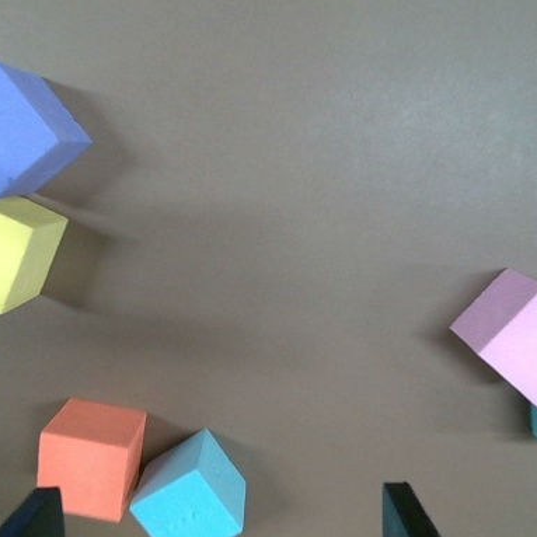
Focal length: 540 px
Input: Which way should the gripper move sideways to line up with the purple block at [519, 327], left or right?
Output: right
Input: Tell me if the orange block at [90, 446] is up or down from the blue block at [6, 124] in this photo.
Output: down
Input: Is a 20 in forward movement of the gripper going to undershoot the orange block at [90, 446] with the fingertips? Yes or no?
Output: No
Input: Does the blue block at [6, 124] need moving right or left to be centred horizontally in the frame?
Output: right
